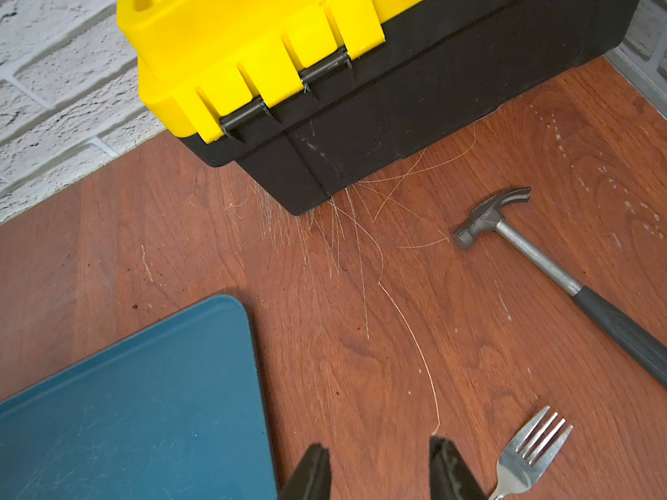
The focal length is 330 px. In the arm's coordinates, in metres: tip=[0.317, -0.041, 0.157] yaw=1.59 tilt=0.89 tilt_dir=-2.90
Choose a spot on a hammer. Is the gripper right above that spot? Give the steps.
Hammer: pixel (578, 288)
Spot straight below the gripper: (440, 438)
Gap right in the picture ≈ 0.099 m
Gap up in the picture ≈ 0.089 m
Picture right, in the arm's axes = (cos(yaw), sin(yaw)) = (cos(1.59), sin(1.59)) = (-0.019, 1.000)
Picture up, in the arm's axes = (-sin(yaw), cos(yaw)) = (-1.000, -0.019)
Move = gap right × picture right + gap up × picture up = 0.099 × (-0.019, 1.000) + 0.089 × (-1.000, -0.019) = (-0.091, 0.097) m
New position = tip + move = (0.317, -0.041) + (-0.091, 0.097) = (0.226, 0.056) m
Length of the move = √((-0.091)² + 0.097²) = 0.133 m
Lined up (within 0.02 m)? 0.133 ≥ 0.02, so no
